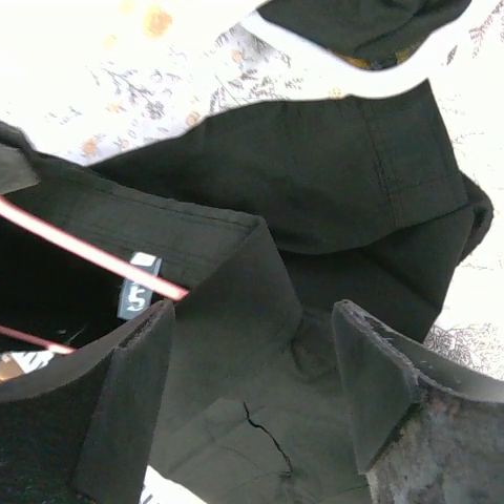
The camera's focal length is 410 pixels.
Gripper needs to go left or right to reach the black garment @ (358,28)?
Options: right | left
-> right
Tell me whether the jaws would still fall short of the black garment @ (358,28) once pushed 10 centimetres along their axis.
Options: No | Yes
-> Yes
